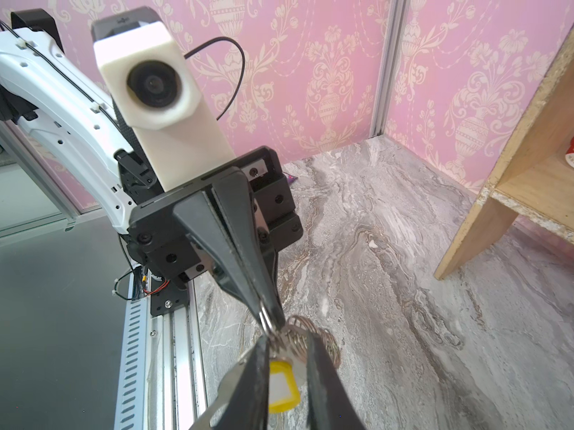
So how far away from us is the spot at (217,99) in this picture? Approximately 66.5 cm.
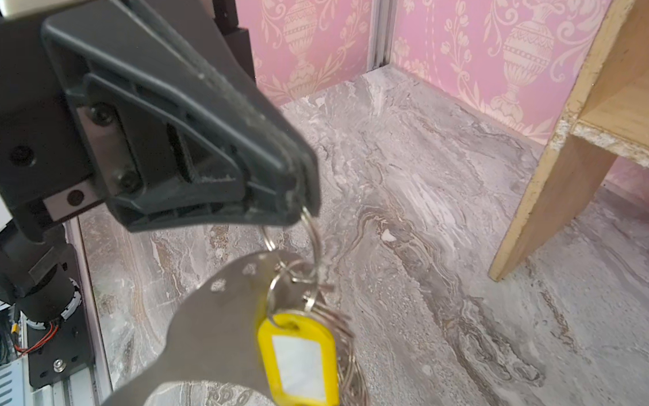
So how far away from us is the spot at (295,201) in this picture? Approximately 7.9 cm.
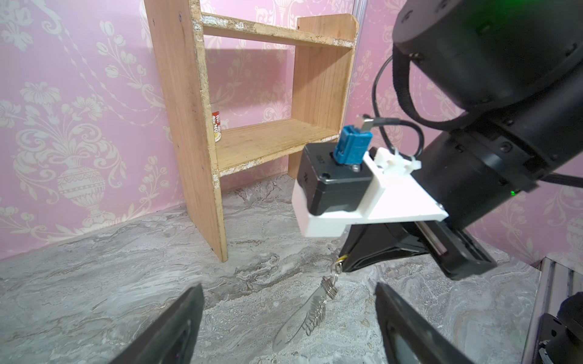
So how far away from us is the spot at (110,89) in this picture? Approximately 45.1 cm.
